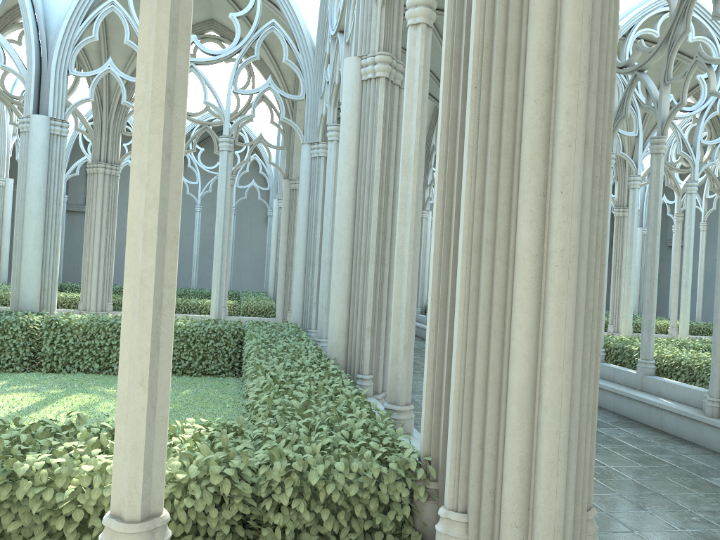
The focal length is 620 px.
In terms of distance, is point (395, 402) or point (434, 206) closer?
point (434, 206)

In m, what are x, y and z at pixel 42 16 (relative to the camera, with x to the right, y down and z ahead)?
(-5.26, -4.20, 10.33)

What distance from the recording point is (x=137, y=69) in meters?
2.50

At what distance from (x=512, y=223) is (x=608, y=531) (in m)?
3.18

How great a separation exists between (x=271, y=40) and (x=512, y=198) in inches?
513

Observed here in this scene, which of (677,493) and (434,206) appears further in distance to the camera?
(677,493)

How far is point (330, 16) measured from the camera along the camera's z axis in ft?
32.0

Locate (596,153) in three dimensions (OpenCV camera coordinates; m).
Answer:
(1.05, -0.52, 2.77)

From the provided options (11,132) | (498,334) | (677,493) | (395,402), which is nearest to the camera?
(498,334)

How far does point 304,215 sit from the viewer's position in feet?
36.0

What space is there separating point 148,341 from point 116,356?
770 centimetres

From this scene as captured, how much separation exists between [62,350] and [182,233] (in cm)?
1859

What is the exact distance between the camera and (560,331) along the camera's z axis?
253 cm

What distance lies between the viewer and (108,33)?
45.7ft

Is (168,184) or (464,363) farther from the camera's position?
(464,363)

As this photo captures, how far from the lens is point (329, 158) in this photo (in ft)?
31.1

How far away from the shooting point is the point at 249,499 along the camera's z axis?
9.70ft

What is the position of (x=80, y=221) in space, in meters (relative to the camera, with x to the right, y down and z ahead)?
(-11.90, -2.08, 26.55)

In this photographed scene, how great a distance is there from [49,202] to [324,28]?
5.41 m

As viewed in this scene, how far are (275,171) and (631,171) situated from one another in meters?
12.2

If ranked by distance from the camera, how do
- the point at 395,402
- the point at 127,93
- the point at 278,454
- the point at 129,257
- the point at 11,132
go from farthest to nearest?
the point at 11,132 → the point at 127,93 → the point at 395,402 → the point at 278,454 → the point at 129,257

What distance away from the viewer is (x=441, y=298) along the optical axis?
10.3ft

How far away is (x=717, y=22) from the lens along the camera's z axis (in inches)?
491
